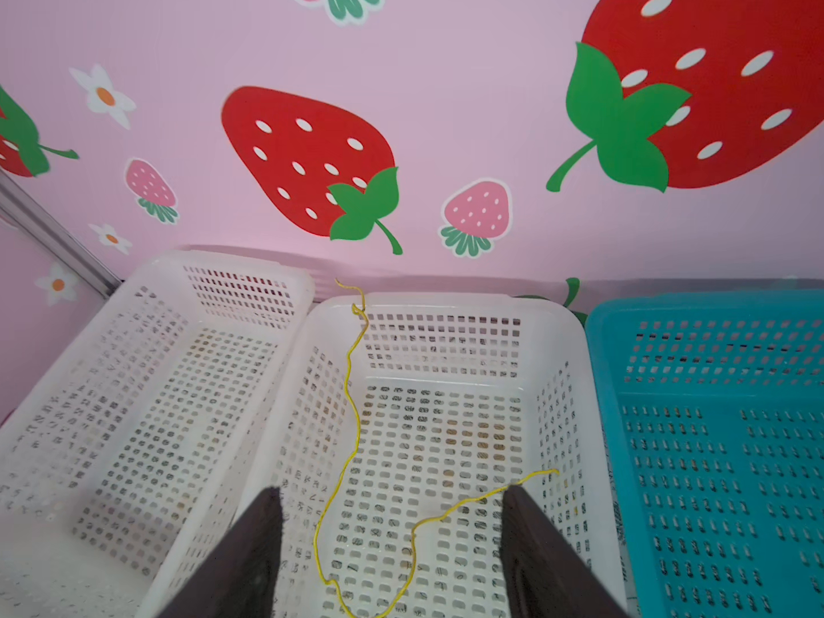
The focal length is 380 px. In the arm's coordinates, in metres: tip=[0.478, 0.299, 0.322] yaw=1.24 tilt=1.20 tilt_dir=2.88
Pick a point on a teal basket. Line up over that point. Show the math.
Teal basket: pixel (741, 302)
Going straight down, the gripper lands at: (457, 610)
Offset right in the image ≈ 0.261 m
Offset up in the image ≈ 0.176 m
Image right, in the arm's axes = (cos(yaw), sin(yaw)) = (cos(1.24), sin(1.24)) = (0.325, 0.946)
Image up, in the arm's axes = (-sin(yaw), cos(yaw)) = (-0.946, 0.325)
Move = offset right * image right + offset up * image up = 0.261 * (0.325, 0.946) + 0.176 * (-0.946, 0.325) = (-0.082, 0.304) m
New position = tip + move = (0.478, 0.299) + (-0.082, 0.304) = (0.396, 0.603) m
Distance to move = sqrt((-0.082)^2 + 0.304^2) = 0.315 m
Lined up to begin with (within 0.02 m)? 0.315 >= 0.02, so no
